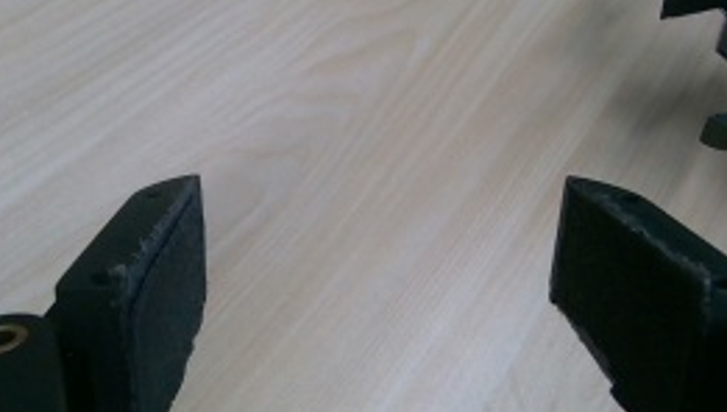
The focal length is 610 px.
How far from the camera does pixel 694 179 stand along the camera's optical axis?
34.7 centimetres

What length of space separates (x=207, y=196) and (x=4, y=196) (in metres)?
0.072

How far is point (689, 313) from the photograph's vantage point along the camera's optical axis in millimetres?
72

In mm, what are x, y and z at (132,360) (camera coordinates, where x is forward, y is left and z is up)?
(69, 27, -18)

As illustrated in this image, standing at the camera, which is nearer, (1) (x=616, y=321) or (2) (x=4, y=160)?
(1) (x=616, y=321)

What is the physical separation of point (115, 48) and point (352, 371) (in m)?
0.163

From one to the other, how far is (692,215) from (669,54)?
0.361ft

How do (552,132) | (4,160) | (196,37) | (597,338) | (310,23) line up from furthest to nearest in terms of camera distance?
(552,132)
(310,23)
(196,37)
(4,160)
(597,338)

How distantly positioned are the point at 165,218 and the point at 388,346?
0.569 ft

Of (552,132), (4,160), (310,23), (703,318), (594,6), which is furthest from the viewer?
(594,6)

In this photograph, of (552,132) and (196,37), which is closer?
(196,37)

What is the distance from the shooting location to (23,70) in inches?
8.88

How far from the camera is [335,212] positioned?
0.257 meters

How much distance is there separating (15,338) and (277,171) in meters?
0.191

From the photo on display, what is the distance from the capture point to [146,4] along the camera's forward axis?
0.257m

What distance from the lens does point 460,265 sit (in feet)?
0.886

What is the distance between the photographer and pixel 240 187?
0.800 feet

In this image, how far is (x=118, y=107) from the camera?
236mm

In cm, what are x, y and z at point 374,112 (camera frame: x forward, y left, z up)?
(28.3, -0.5, 4.4)

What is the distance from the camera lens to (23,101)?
22.1 cm

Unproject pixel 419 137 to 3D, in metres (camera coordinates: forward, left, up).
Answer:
(0.287, -0.026, 0.032)

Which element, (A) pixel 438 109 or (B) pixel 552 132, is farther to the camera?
(B) pixel 552 132

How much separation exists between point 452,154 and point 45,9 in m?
0.189
